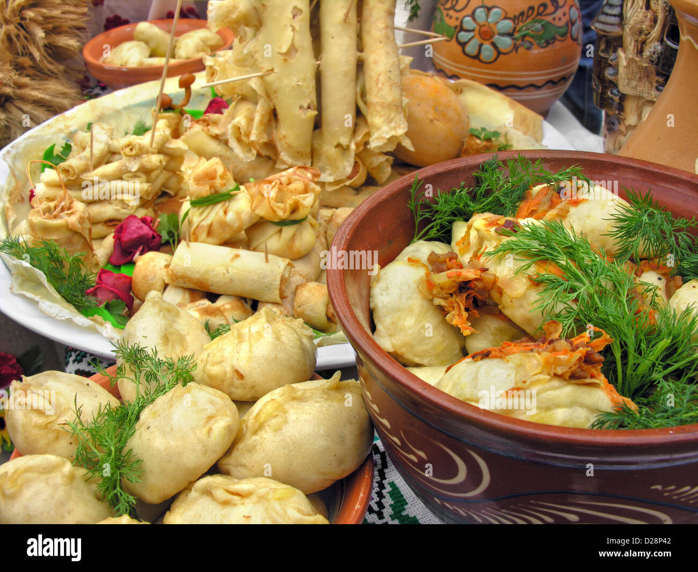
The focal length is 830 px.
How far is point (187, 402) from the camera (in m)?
0.425
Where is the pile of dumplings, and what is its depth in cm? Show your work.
Position in the image: (159, 44)
Endpoints: (102, 59), (222, 38)
Size in the image = √((222 - 102)² + (59 - 38)²) = 122 px
Real size ≈ 14.9 cm
Distance from the camera = focal length × real size / size in the image = 830 × 14.9 / 122 = 101.4 cm
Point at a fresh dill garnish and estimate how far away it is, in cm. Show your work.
Position in the image: (481, 195)
Endpoints: (414, 220), (575, 165)
Size in the image = √((575 - 414)² + (220 - 165)²) = 170 px
Real size ≈ 10.2 cm
Distance from the camera = focal length × real size / size in the image = 830 × 10.2 / 170 = 49.8 cm
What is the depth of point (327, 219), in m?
0.721
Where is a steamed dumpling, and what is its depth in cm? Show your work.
Position in the image: (537, 381)
Endpoints: (441, 378), (634, 404)
Size in the image = √((634 - 441)² + (404 - 378)²) = 195 px
Real size ≈ 9.2 cm
Distance from the camera = focal length × real size / size in the image = 830 × 9.2 / 195 = 39.2 cm
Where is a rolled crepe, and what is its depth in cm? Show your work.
Position in the image: (228, 271)
Endpoints: (171, 264), (285, 279)
Size in the image = √((285 - 171)² + (279 - 264)²) = 115 px
Real size ≈ 9.0 cm
Distance from the camera = focal length × real size / size in the image = 830 × 9.0 / 115 = 65.0 cm
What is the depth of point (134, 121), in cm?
86.2
